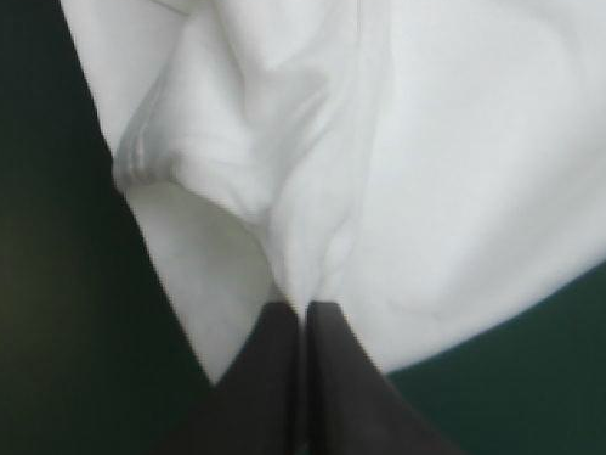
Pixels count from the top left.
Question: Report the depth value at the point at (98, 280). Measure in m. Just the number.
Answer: 0.217

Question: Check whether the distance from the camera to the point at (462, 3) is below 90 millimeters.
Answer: No.

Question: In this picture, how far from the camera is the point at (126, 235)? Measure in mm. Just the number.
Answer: 215

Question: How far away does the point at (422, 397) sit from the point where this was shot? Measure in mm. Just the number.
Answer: 236

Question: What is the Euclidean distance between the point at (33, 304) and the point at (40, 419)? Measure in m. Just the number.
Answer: 0.042

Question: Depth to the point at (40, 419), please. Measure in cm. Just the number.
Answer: 22.4

